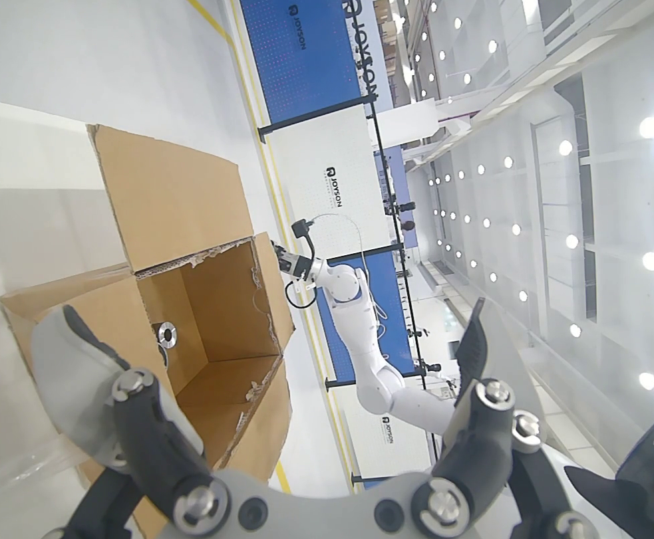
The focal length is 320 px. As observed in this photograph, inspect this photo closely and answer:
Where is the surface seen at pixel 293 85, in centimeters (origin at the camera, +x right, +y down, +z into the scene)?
(-31.5, -171.1, 302.3)

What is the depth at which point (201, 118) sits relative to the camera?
211.6cm

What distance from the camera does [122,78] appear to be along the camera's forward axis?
144.0 cm

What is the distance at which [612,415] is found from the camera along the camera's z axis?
416.1 cm

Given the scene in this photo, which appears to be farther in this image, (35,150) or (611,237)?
(611,237)

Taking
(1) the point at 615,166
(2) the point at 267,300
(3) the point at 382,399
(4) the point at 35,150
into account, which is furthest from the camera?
(1) the point at 615,166

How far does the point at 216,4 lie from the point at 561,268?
18.892ft

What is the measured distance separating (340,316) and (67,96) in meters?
1.287

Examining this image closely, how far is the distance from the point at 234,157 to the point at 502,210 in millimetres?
5662

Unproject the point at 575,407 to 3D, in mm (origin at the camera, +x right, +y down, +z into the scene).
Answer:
(3960, 2190, 4794)

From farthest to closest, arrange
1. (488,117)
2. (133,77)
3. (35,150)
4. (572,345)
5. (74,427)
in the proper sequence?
1. (488,117)
2. (572,345)
3. (133,77)
4. (35,150)
5. (74,427)

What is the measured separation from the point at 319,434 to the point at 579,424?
4392 mm

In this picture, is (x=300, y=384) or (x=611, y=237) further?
(x=611, y=237)

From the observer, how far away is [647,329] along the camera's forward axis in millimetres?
3809

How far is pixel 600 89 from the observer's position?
4125 mm

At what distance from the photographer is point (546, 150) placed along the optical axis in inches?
200.85

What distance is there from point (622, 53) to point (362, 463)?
5.973 metres

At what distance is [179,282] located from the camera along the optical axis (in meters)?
0.568

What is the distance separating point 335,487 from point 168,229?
3920mm

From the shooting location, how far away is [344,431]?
3685mm

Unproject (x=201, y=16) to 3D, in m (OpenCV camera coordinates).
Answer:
(-0.936, -1.902, 2.393)

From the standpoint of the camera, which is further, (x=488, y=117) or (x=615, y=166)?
(x=488, y=117)

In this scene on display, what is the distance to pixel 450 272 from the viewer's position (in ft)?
24.651
